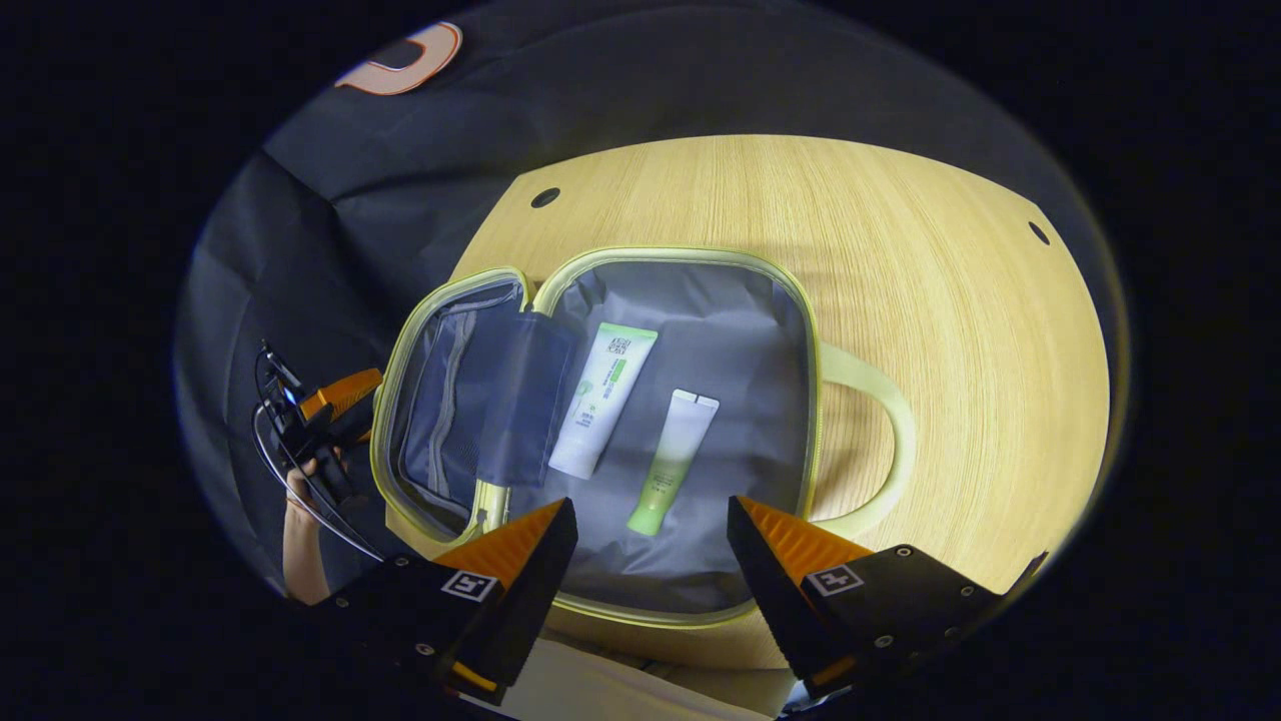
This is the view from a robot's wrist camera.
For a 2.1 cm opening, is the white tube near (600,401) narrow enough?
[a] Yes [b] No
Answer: [b] No
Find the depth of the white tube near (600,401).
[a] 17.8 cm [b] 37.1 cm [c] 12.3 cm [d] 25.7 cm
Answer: [d] 25.7 cm
